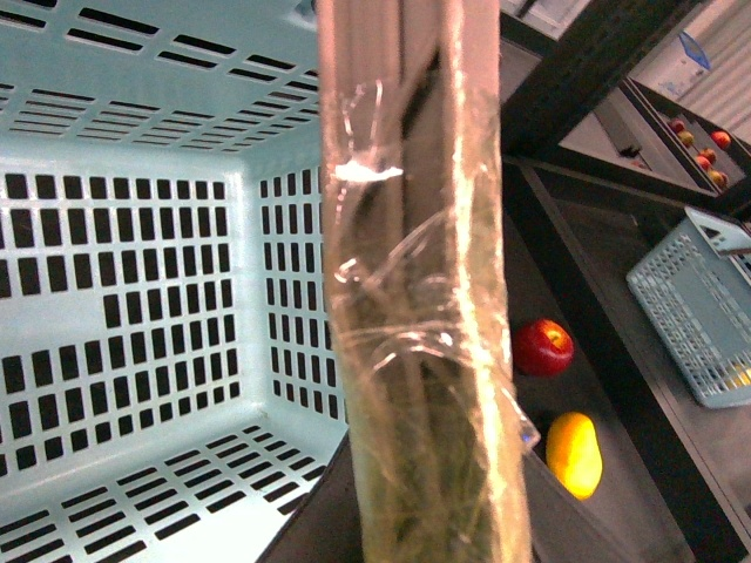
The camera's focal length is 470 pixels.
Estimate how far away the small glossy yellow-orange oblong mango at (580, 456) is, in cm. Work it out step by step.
Physical size ≈ 6.9 cm
Endpoints: (546, 456), (601, 456)
Size in the image = 601 − 546 = 55 px
Depth = focal length × physical size / size in the image = 470 × 6.9 / 55 = 59.0 cm
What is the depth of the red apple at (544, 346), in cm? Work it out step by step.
Physical size ≈ 8.6 cm
Endpoints: (544, 318), (544, 377)
Size in the image = 377 − 318 = 59 px
Depth = focal length × physical size / size in the image = 470 × 8.6 / 59 = 68.5 cm
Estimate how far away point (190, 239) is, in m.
0.325
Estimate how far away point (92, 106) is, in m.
0.217
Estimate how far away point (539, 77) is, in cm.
84.4
